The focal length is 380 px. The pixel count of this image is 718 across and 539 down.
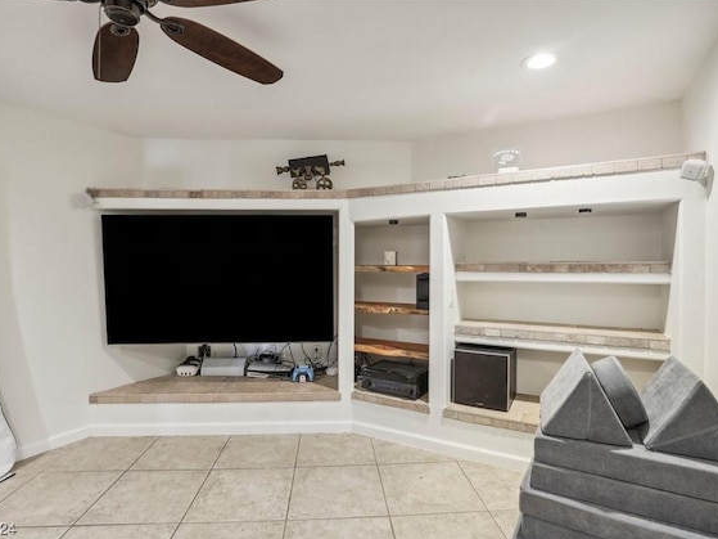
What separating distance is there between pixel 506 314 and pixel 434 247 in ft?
2.67

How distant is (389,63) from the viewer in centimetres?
205

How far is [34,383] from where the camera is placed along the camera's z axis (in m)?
2.63

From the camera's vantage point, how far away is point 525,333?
243 cm

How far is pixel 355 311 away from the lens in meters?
3.16

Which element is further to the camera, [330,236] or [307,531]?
[330,236]

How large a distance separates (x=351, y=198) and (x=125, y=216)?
176cm

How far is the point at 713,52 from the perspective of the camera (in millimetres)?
1896

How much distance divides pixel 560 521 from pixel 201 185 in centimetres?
334

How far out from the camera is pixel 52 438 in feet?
8.87

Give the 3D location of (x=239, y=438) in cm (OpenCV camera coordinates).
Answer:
(-91, 128, 288)

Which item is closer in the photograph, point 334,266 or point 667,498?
point 667,498

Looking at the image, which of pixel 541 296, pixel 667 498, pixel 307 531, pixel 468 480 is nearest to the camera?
pixel 667 498

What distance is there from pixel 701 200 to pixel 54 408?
4295 millimetres

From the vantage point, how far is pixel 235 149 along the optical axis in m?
3.34

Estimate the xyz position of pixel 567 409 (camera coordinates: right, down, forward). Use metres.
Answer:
(0.78, 0.52, 1.42)

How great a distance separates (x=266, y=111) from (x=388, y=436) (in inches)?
99.7

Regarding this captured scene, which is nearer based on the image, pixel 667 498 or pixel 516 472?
pixel 667 498

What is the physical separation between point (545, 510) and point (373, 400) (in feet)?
5.17

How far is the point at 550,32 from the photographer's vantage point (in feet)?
5.84

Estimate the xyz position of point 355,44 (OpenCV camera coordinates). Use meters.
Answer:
(-0.02, -1.11, 1.87)

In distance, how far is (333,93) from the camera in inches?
94.4

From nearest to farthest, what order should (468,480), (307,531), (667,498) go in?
(667,498) → (307,531) → (468,480)
